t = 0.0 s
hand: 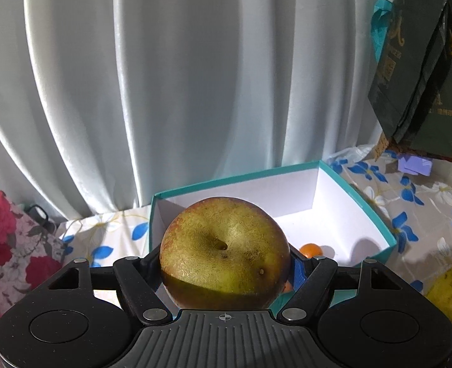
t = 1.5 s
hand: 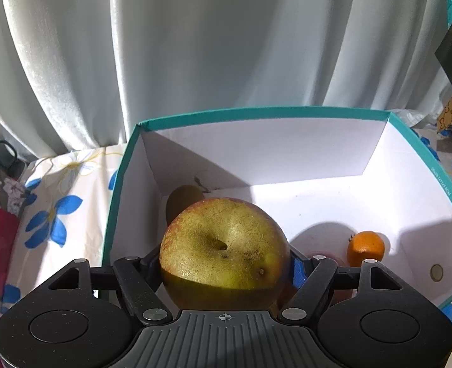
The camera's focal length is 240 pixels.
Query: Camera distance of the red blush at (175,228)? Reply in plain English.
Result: It's roughly 11.0 centimetres from the lens.
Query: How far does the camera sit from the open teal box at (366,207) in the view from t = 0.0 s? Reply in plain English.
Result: It's about 28.2 centimetres away.
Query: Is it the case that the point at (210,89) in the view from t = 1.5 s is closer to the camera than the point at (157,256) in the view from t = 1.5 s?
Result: no
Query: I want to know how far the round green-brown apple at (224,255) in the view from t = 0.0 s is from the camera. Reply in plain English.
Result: Roughly 9.9 centimetres.
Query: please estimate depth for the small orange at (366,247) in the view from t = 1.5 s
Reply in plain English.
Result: The camera is 18.8 centimetres from the small orange at (366,247) in the view from t = 1.5 s.
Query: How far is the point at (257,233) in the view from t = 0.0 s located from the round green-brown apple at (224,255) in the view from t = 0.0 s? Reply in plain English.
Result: I'd say 1.9 centimetres.
